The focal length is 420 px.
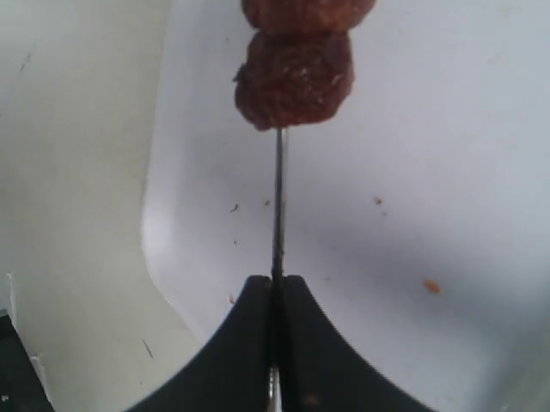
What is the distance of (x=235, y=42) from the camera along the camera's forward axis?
0.173 metres

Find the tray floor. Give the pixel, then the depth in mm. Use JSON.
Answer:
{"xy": [431, 286], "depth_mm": 121}

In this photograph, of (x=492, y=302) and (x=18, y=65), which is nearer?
(x=492, y=302)

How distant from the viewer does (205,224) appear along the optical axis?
0.663 feet

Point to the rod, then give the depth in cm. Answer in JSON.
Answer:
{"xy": [279, 207], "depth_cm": 16.3}

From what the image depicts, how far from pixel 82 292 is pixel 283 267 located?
0.244 m

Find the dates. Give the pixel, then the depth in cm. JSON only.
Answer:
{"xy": [294, 77], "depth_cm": 9.6}

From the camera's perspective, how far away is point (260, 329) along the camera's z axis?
0.087 m

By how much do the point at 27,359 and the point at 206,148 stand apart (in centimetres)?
45.4

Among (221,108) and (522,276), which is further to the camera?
(221,108)

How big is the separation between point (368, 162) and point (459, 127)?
0.096ft

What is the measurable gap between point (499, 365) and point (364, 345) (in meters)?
0.043

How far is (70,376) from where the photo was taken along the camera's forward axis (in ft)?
1.315

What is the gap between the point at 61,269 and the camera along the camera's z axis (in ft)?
1.240

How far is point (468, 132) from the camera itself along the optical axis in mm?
109

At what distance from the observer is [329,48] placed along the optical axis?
97 millimetres

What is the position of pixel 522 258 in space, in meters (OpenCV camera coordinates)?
(0.060, 0.017, 0.103)

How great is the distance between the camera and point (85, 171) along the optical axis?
307mm

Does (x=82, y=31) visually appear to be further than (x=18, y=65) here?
No

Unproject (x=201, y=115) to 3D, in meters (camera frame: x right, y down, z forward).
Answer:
(-0.033, -0.034, 0.195)
